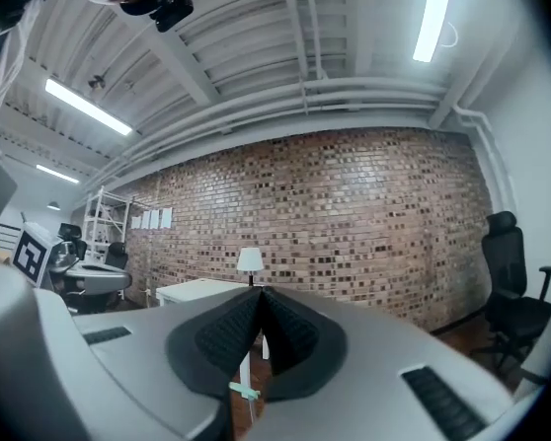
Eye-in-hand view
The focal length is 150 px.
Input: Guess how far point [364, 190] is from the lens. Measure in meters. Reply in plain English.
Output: Its depth is about 1.25 meters.
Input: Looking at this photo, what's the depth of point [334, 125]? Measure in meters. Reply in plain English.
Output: I'd say 1.40 meters.
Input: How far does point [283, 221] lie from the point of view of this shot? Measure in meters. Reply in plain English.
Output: Looks like 1.38 meters.
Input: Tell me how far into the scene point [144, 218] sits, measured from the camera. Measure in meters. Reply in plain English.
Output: 1.79 meters or so.
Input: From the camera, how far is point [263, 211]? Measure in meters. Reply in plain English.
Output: Somewhere near 1.43 meters.
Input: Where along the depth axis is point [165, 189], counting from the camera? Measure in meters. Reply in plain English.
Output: I'd estimate 1.78 meters.
